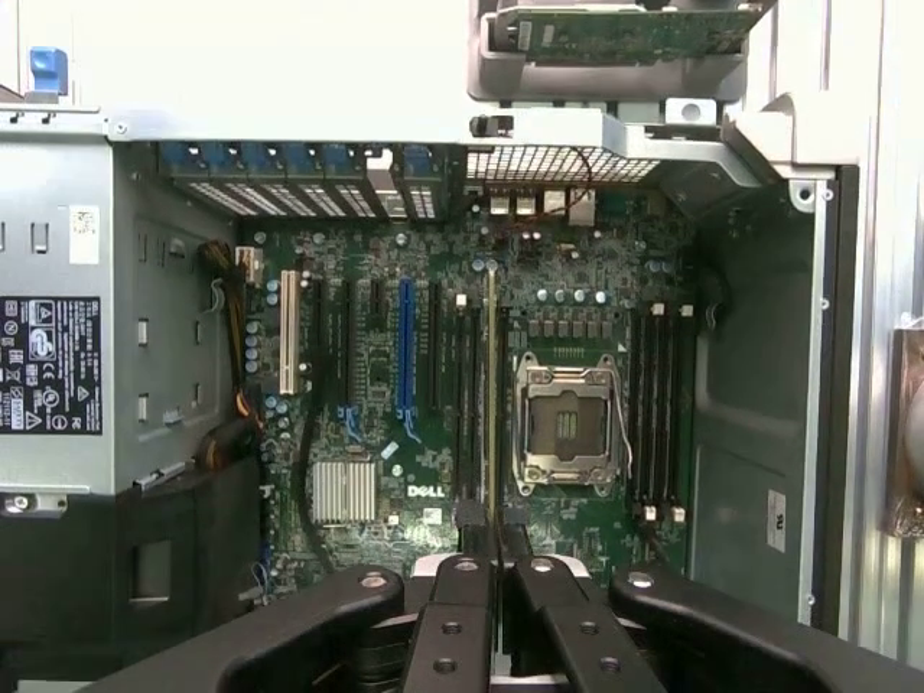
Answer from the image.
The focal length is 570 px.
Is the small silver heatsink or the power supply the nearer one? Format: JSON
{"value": "power supply"}
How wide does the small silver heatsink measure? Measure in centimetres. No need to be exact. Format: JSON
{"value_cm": 4}
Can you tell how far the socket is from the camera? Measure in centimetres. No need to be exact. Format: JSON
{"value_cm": 41}
